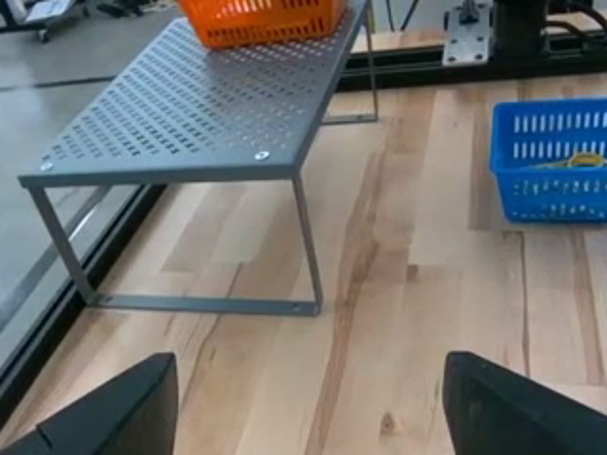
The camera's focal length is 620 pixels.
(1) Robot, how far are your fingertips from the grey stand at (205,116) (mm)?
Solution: 384 millimetres.
